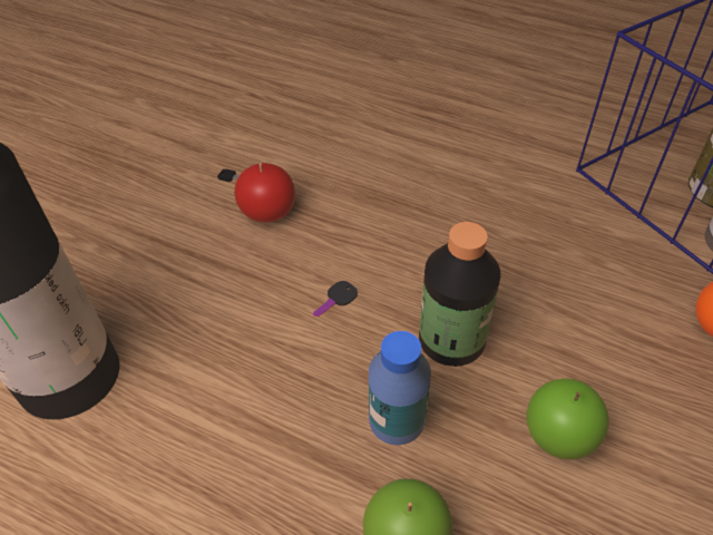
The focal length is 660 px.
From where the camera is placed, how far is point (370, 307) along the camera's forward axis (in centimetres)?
65.3

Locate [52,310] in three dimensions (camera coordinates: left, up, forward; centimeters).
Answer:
(22.3, -3.2, 49.9)

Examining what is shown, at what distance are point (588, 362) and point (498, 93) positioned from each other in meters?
0.43

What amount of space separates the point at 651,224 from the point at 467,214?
0.662 feet

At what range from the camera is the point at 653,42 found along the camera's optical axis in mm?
971

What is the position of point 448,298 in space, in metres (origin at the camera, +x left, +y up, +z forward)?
(-0.075, -0.025, 0.535)

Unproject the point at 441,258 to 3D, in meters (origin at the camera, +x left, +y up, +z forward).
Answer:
(-0.070, 0.008, 0.538)

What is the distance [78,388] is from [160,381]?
69 millimetres

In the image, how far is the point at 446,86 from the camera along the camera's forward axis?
902 mm

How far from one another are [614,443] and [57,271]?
464mm

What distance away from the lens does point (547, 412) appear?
0.51m

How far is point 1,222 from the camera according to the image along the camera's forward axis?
1.415ft

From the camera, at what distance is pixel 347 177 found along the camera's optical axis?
78.0 centimetres

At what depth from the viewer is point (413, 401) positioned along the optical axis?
506mm

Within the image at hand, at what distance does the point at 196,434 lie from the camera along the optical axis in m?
0.57

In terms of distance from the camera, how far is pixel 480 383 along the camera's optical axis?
59.3 cm

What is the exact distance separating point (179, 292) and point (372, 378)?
10.07 inches

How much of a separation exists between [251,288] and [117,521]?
0.802 feet
